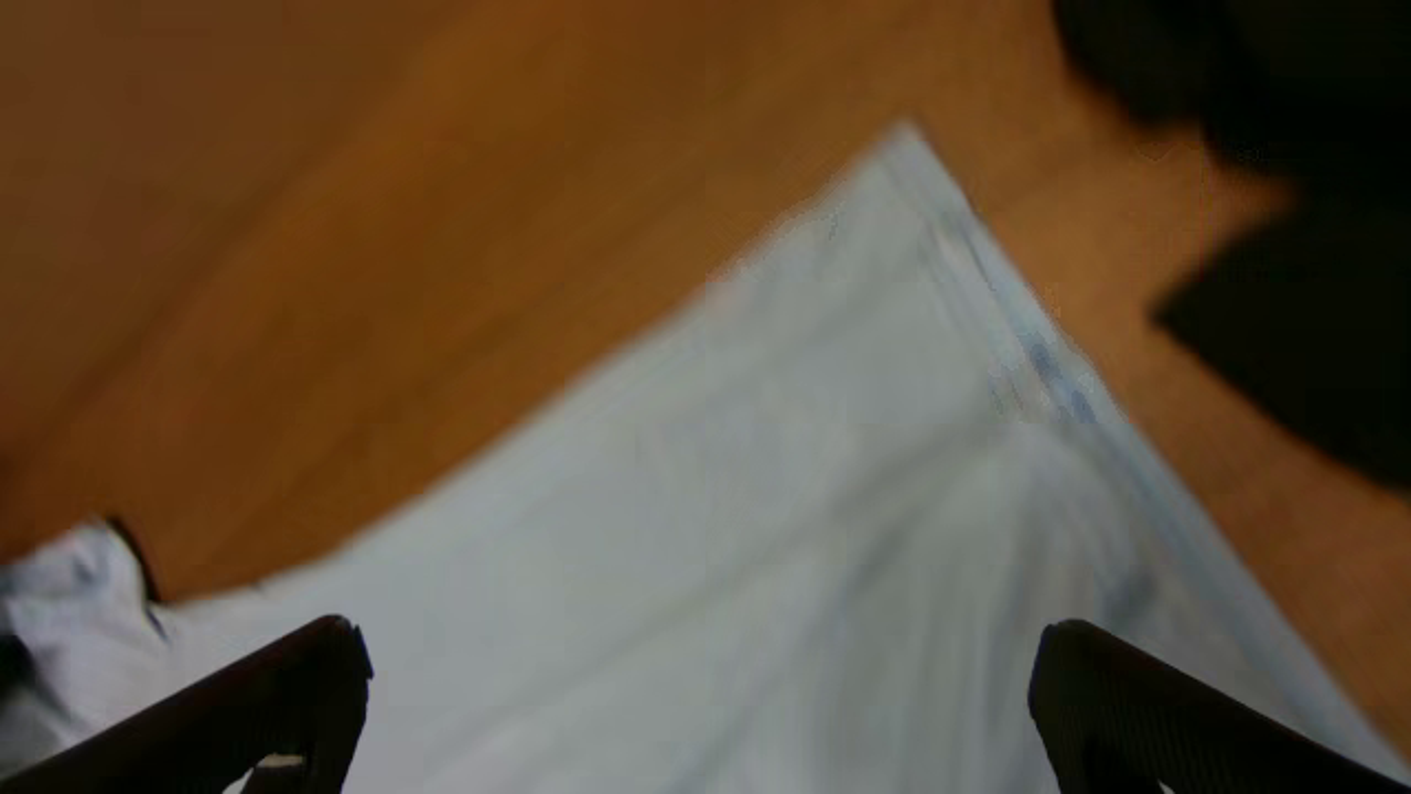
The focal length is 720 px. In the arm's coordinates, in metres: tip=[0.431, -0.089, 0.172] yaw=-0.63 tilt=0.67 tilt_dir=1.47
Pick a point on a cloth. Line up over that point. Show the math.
Cloth: at (717, 596)
Where the gripper would land: (885, 556)
Gap right in the picture ≈ -0.064 m
Gap up in the picture ≈ -0.017 m
Picture right, in the arm's axes = (cos(yaw), sin(yaw)) = (cos(-0.63), sin(-0.63)) = (0.808, -0.589)
Picture up, in the arm's axes = (-sin(yaw), cos(yaw)) = (0.589, 0.808)
Move = gap right × picture right + gap up × picture up = -0.064 × (0.808, -0.589) + (-0.017) × (0.589, 0.808) = (-0.062, 0.024) m
Target = tip + move = (0.431, -0.089) + (-0.062, 0.024) = (0.369, -0.065) m
Length of the move = √((-0.062)² + 0.024²) = 0.066 m
Lined up before moving (within 0.02 m)? 0.066 ≥ 0.02, so no
